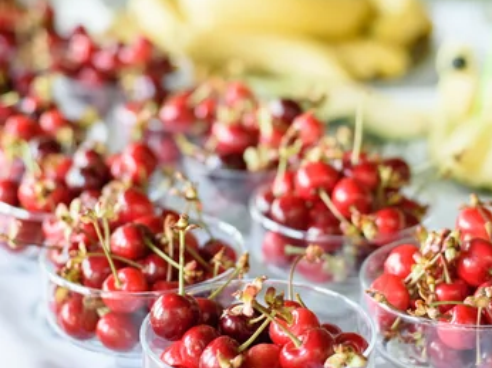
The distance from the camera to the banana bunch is 1.7m.
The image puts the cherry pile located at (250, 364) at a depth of 0.8m.
